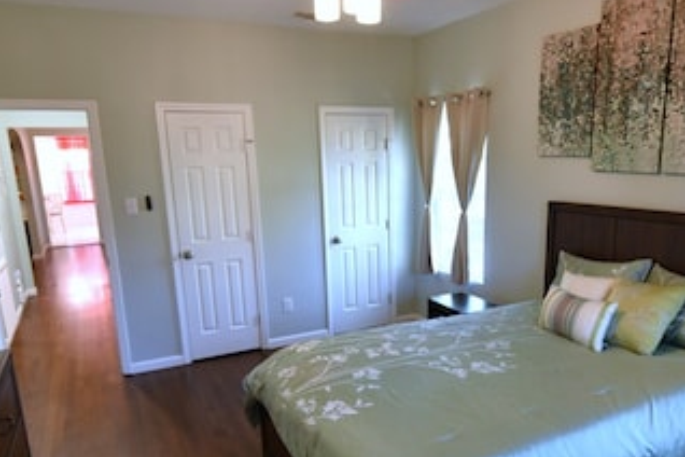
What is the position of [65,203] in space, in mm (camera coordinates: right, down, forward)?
(-5534, -426, 11373)

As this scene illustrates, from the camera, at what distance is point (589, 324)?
8.12 feet

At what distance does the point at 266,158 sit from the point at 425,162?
4.50ft

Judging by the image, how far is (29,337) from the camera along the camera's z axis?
17.3ft

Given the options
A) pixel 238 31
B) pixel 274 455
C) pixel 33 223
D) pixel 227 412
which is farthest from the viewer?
pixel 33 223

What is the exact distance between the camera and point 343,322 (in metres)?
4.88

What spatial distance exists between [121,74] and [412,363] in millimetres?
2999

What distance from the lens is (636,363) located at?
7.18 feet

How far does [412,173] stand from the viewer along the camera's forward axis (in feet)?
16.4

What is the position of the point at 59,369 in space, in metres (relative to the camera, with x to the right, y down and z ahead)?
(-2.26, 1.16, 4.39)

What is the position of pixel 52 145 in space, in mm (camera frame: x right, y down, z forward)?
(-5728, -1578, 11387)

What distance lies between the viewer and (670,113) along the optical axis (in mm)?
2688

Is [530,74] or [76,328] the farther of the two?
[76,328]

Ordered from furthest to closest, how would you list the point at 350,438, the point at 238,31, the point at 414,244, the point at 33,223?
the point at 33,223, the point at 414,244, the point at 238,31, the point at 350,438

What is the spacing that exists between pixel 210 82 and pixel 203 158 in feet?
1.84

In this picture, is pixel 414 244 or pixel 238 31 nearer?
pixel 238 31

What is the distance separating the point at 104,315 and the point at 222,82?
3047mm

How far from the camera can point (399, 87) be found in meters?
4.86

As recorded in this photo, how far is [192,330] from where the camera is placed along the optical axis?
4351 mm

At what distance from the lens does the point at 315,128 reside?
4.61m

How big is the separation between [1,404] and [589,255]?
3009 millimetres

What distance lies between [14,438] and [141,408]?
5.09 feet

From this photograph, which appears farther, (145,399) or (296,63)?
(296,63)
